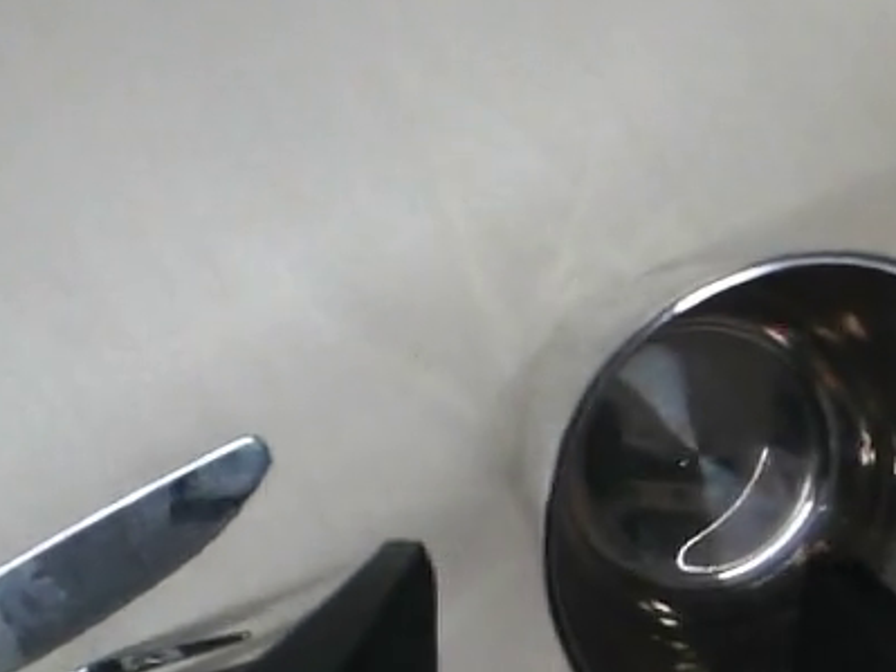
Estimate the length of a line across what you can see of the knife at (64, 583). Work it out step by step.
Real size ≈ 1.7 cm
Opposite edges: (43, 545), (89, 627)
Size in pixels = √((89 - 43)² + (627 - 545)²) = 94 px
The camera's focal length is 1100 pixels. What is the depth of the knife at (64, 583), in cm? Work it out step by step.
Depth = focal length · real size / size in pixels = 1100 · 1.7 / 94 = 19.9 cm
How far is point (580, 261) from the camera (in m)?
0.214
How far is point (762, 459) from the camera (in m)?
0.214
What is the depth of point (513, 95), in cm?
21.0
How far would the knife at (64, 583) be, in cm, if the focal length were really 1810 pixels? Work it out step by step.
Depth = focal length · real size / size in pixels = 1810 · 1.7 / 94 = 32.7 cm
